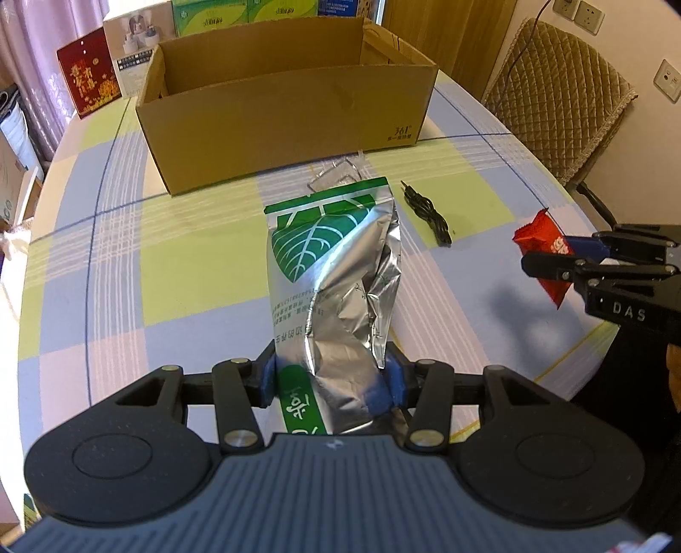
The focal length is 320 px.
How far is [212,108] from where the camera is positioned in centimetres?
25.1

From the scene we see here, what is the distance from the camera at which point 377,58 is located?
1.277ft

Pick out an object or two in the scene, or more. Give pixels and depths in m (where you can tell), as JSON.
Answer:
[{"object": "open cardboard box", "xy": [290, 123], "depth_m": 0.304}, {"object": "coiled black cable", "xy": [428, 213]}, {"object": "silver foil pouch", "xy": [336, 272], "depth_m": 0.131}, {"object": "quilted chair", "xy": [553, 94], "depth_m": 0.664}]

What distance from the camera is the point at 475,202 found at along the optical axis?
36.7 cm

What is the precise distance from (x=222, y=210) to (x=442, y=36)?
97.1cm

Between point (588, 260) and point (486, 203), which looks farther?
point (486, 203)

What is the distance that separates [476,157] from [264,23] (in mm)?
365

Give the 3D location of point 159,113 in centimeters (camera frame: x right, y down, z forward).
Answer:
(-16.4, -15.8, 22.9)

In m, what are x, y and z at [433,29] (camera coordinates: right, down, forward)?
(0.304, -0.828, 0.753)

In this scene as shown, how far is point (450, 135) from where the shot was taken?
43.4cm

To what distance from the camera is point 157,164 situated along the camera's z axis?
280 mm

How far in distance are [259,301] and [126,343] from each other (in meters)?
0.13

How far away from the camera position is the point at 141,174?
1.096 feet

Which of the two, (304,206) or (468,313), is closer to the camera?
(304,206)

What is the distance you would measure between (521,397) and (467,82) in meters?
1.15

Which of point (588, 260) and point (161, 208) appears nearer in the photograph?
point (588, 260)

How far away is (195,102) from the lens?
0.24 metres

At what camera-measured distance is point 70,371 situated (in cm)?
21.1
